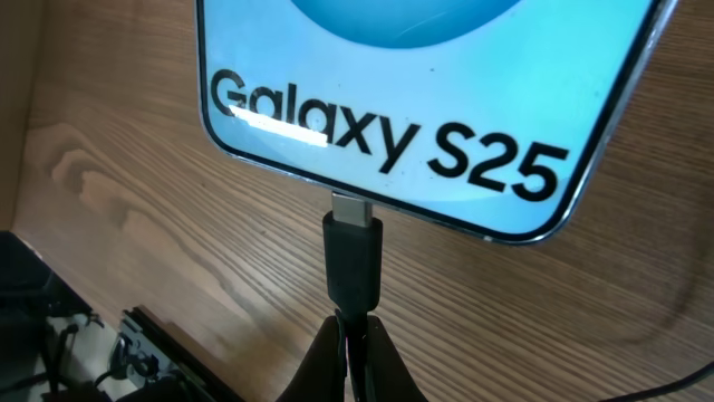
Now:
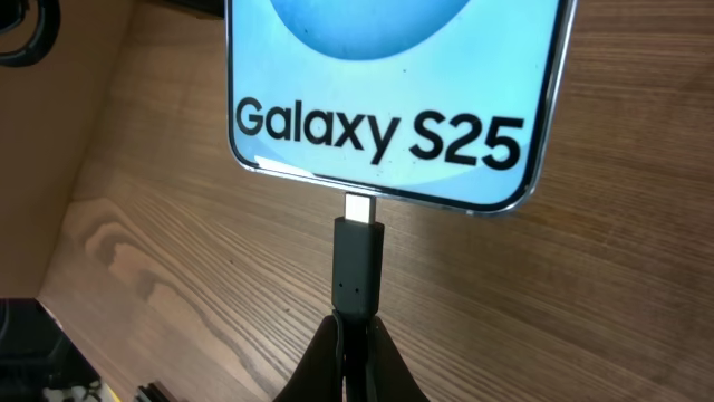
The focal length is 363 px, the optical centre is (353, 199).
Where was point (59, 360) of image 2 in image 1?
[54, 290]
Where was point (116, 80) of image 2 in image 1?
out of view
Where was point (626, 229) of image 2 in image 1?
[617, 136]
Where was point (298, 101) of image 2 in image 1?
moved
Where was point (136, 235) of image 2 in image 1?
[103, 161]
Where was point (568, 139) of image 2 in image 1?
hidden
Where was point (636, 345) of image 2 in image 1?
[613, 255]
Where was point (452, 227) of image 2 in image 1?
hidden
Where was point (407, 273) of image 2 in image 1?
hidden
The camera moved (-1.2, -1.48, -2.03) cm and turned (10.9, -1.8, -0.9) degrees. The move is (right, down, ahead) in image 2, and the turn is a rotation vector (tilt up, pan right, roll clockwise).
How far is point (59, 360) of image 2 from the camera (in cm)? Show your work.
Same point in image 1: (54, 290)
Lens distortion: small
Without the rotation = (54, 290) rotated by (-10.9, 1.8, 0.9) degrees = (52, 360)
Disparity in x = 52 - 59 = -7 px, too small to triangulate
Depth by eye ≈ 153.2 cm
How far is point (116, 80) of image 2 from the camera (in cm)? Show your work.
Same point in image 1: out of view, so can't triangulate
Depth by eye ≈ 66.7 cm
